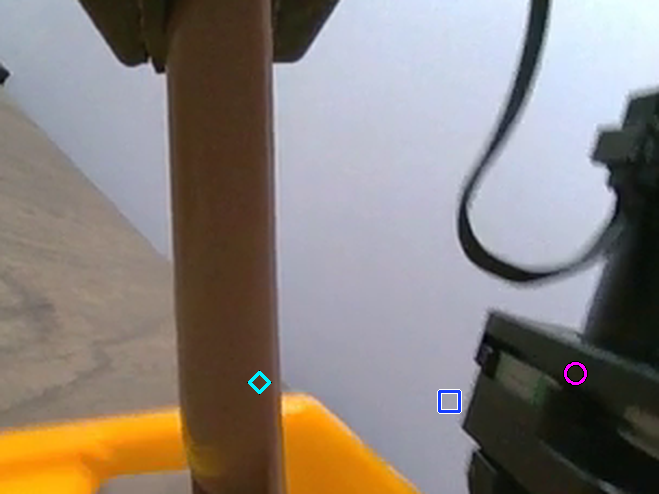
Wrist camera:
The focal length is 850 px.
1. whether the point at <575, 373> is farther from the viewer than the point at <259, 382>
Yes.
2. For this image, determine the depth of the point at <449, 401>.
~539 millimetres.
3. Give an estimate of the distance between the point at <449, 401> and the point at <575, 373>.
~397 millimetres.
